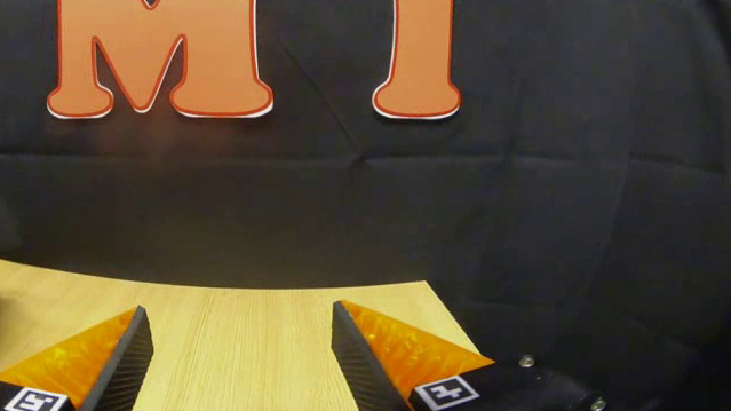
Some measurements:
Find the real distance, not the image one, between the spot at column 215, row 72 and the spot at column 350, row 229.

374 millimeters

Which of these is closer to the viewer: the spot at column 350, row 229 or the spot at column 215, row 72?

the spot at column 215, row 72

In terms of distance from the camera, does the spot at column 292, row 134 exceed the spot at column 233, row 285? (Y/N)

N

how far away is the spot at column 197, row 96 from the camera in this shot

455 millimeters

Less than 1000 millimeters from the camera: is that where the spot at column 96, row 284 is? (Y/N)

Y

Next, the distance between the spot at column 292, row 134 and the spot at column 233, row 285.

350 millimeters

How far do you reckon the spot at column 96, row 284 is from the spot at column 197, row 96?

462 millimeters

